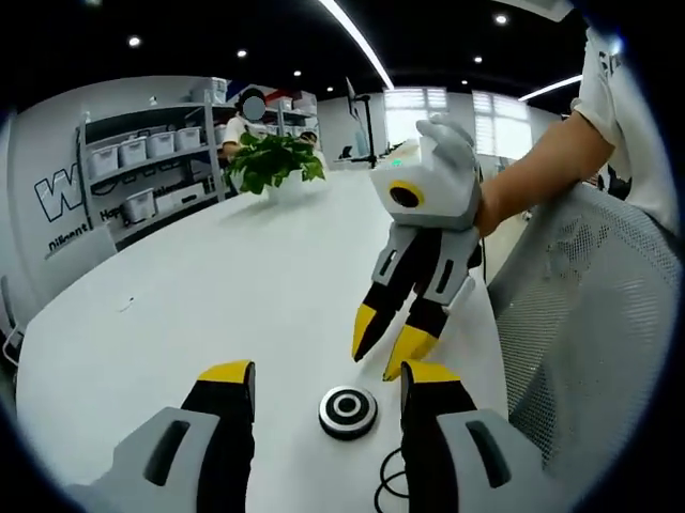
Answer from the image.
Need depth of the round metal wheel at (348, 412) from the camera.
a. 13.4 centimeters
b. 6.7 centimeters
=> a.
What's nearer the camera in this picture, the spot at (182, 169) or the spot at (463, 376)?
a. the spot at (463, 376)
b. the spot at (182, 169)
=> a.
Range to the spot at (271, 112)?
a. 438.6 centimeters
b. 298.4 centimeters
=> b.
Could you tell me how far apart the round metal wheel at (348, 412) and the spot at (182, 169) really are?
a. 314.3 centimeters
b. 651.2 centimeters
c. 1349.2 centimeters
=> a.
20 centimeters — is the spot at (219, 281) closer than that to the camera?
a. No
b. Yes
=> a.
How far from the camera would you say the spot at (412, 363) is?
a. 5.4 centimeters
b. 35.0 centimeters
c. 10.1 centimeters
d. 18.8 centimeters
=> c.
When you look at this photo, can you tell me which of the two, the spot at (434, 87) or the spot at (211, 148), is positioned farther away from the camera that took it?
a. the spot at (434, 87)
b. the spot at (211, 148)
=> a.
